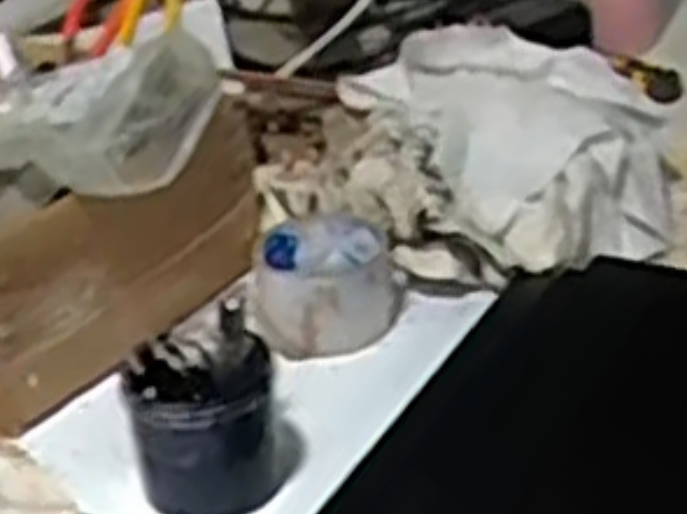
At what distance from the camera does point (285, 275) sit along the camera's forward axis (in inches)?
35.45

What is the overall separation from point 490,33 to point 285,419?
394 mm

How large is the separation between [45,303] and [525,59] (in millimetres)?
416

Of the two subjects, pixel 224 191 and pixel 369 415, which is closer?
pixel 369 415

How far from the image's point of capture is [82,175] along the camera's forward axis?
0.829m

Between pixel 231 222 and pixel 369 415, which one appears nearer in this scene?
pixel 369 415

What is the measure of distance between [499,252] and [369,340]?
0.104 meters

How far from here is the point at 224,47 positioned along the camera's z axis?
126.6cm

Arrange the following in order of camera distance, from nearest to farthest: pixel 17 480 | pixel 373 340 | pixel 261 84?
pixel 17 480
pixel 373 340
pixel 261 84

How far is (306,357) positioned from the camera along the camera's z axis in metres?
0.924

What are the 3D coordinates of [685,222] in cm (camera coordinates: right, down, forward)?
(24.2, -2.4, 103.5)

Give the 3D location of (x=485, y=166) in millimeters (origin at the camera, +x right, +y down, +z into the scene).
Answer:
(97, -62, 996)

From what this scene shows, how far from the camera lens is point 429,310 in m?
0.968

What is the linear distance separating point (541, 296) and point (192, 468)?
315 mm

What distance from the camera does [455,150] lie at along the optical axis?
3.346ft

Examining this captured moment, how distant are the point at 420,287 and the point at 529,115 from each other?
14.6 cm

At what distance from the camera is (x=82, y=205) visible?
2.781 ft

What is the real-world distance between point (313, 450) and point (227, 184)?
23.3cm

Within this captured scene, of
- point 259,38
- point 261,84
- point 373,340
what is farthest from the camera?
point 259,38

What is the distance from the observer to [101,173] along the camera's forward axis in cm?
82.3

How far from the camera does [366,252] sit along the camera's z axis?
96.2 cm

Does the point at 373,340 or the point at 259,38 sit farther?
the point at 259,38

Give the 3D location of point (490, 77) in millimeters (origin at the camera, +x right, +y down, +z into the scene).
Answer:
(110, -135, 1104)
